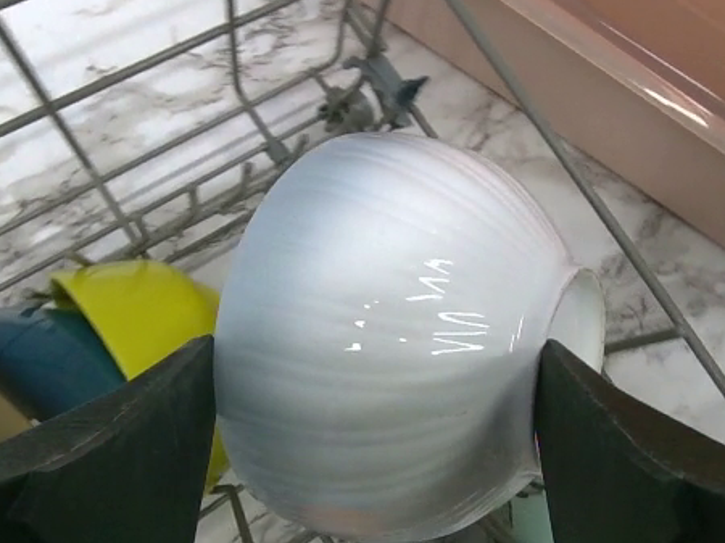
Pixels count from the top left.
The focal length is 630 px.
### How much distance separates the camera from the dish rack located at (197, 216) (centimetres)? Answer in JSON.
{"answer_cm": 37}

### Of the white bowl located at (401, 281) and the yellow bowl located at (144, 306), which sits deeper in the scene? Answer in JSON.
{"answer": "yellow bowl"}

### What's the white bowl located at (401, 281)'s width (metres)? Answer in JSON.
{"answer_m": 0.08}

